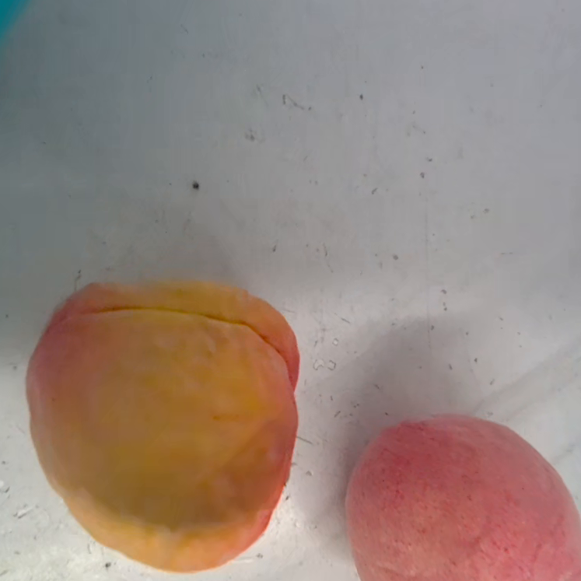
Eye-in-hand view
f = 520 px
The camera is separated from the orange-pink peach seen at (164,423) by 11 cm.
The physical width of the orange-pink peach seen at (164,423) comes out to 6 cm.
